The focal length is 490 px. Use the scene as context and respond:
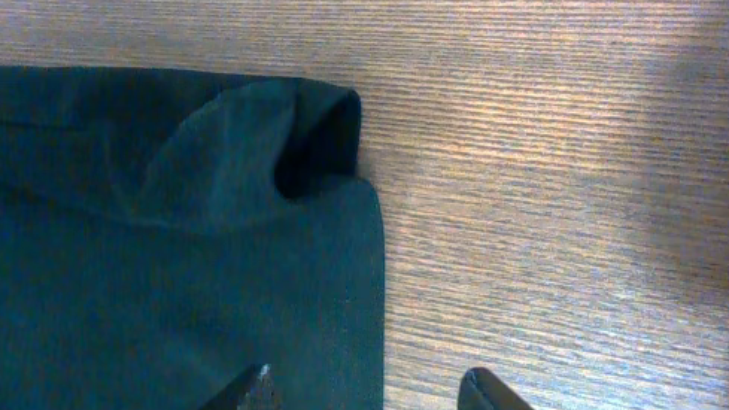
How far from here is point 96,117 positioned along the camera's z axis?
21.7cm

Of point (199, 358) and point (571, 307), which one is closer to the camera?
point (571, 307)

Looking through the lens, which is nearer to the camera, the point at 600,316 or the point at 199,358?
the point at 600,316

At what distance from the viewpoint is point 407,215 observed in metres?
0.190

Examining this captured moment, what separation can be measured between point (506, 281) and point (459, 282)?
0.056ft

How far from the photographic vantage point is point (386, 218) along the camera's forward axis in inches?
7.55

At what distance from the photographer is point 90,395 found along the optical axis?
211 millimetres

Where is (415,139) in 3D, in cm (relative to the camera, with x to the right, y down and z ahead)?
(2.0, -2.6, 19.2)

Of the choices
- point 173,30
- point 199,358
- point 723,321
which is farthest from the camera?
point 173,30

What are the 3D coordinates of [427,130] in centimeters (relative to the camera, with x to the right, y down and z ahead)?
(2.5, -2.9, 19.1)

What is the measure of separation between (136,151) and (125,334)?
0.262ft

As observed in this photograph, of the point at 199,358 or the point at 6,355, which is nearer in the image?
the point at 199,358

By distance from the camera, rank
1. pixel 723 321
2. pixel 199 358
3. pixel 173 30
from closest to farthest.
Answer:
pixel 723 321 < pixel 199 358 < pixel 173 30

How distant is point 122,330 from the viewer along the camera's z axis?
0.209 metres

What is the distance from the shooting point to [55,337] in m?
0.216

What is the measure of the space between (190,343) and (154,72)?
120 mm

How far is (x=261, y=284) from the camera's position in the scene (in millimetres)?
195

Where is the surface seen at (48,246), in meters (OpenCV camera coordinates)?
(-0.145, 0.019, 0.221)

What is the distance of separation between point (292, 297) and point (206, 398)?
5.9 cm

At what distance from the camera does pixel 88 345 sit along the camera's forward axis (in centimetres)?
21.2

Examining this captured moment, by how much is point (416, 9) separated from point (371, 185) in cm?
7.4

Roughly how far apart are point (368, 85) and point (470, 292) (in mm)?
92

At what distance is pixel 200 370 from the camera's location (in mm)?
201
